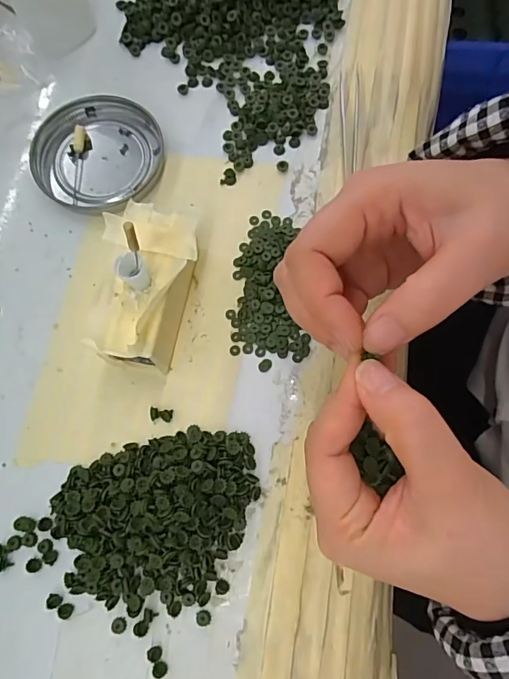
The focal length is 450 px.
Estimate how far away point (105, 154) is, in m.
0.273
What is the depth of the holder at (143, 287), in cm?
24.2
